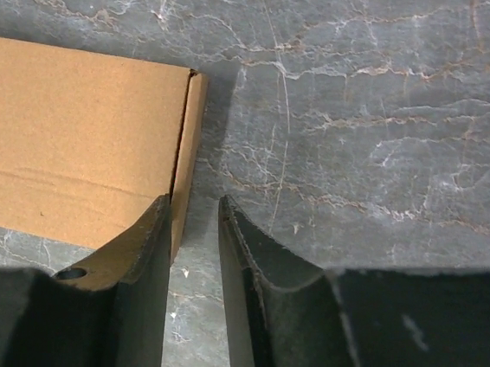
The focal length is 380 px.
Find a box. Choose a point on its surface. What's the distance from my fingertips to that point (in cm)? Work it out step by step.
Where the fingertips would meet: pixel (194, 202), depth ≈ 15.0 cm
Box: pixel (50, 131), depth ≈ 15.7 cm
Ahead = object depth - fingertip depth = 15.7 - 15.0 = 0.7 cm
Right of the fingertips ≈ -6.0 cm
Down from the fingertips ≈ -2.9 cm
Straight-line distance = sqrt(ahead^2 + right^2 + down^2) = sqrt(0.7^2 + (-6.0)^2 + (-2.9)^2) = 6.7 cm
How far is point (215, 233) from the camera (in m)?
0.178
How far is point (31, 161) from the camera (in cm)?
16.0
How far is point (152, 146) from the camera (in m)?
0.152
